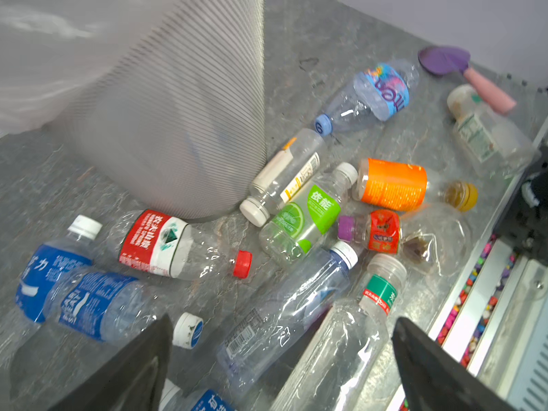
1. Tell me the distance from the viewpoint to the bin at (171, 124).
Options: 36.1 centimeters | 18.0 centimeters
18.0 centimeters
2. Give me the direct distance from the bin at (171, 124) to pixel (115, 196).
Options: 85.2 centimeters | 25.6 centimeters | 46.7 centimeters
25.6 centimeters
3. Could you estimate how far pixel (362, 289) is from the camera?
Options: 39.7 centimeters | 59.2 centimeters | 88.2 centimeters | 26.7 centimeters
26.7 centimeters
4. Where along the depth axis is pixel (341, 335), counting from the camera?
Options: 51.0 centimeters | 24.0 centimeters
24.0 centimeters
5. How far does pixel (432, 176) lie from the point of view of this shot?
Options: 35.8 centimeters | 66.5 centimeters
35.8 centimeters
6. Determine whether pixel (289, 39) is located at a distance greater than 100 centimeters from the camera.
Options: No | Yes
No
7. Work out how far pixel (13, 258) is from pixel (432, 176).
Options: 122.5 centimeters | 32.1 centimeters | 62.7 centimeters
62.7 centimeters
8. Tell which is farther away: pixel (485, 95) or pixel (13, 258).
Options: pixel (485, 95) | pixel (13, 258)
pixel (485, 95)
